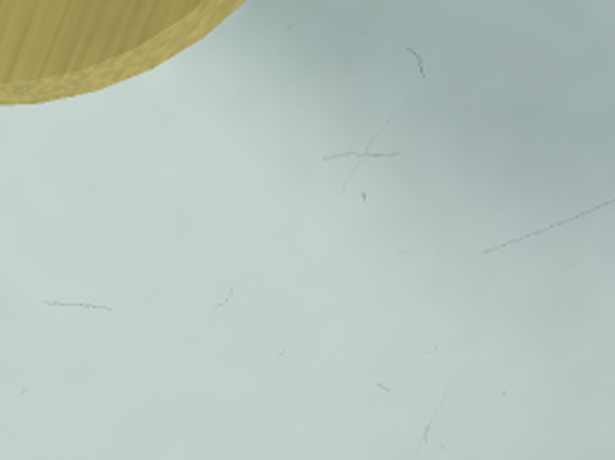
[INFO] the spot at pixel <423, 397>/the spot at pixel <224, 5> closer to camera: The spot at pixel <224, 5>.
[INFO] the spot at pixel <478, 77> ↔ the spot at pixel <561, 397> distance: 9 cm.
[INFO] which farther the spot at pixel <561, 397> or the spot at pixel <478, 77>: The spot at pixel <561, 397>.
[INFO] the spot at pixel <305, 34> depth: 23 cm.
